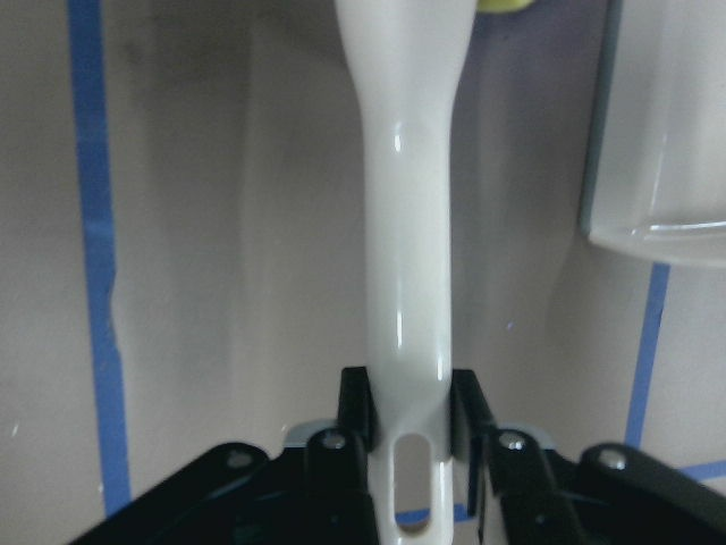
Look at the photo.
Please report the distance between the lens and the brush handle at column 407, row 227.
roughly 5.5 inches
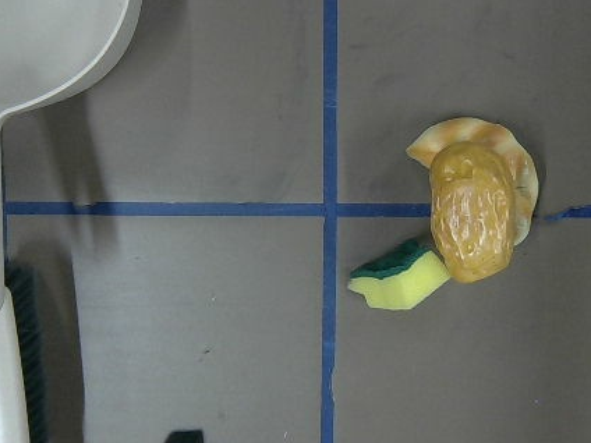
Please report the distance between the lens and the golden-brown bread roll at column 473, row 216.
roughly 16.0 inches
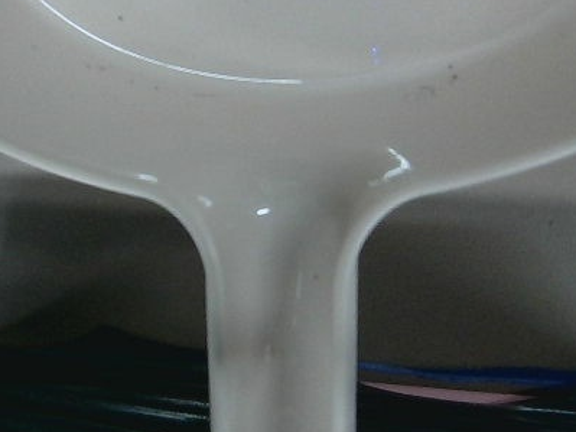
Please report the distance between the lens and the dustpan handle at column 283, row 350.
roughly 6.5 inches
